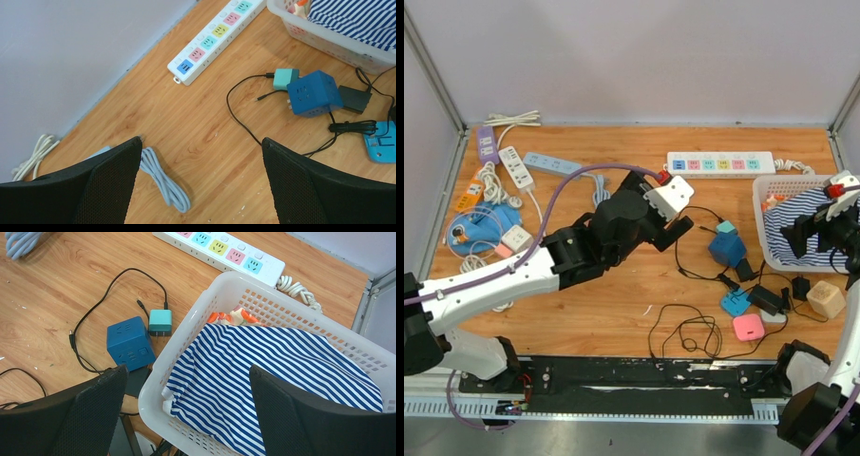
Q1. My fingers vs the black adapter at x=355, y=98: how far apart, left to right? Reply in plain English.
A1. The lateral offset of the black adapter at x=355, y=98 from the gripper fingertips is 0.257 meters right.

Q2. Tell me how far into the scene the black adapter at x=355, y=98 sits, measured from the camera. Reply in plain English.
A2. Measured from the camera, the black adapter at x=355, y=98 is 0.335 meters away.

